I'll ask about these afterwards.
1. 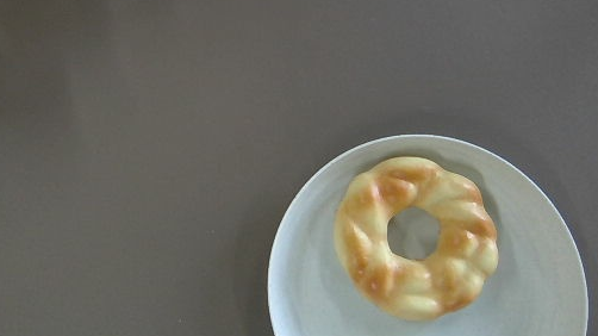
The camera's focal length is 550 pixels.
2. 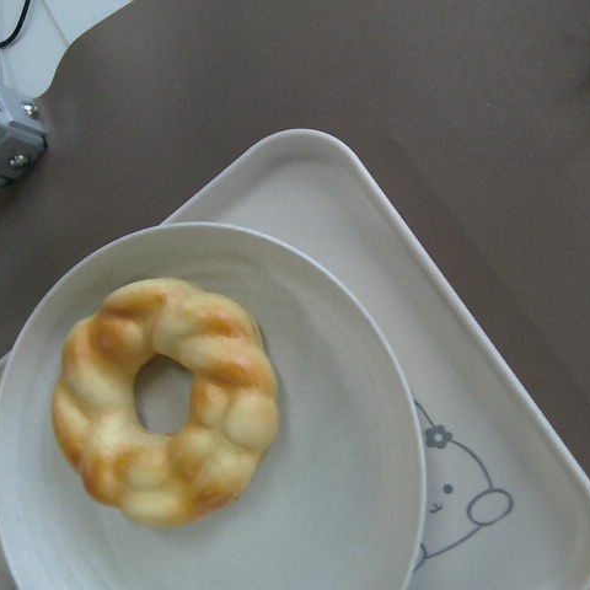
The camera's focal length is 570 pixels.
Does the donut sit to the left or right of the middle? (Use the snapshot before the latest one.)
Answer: Right
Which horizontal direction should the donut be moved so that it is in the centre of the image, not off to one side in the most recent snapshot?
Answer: Right
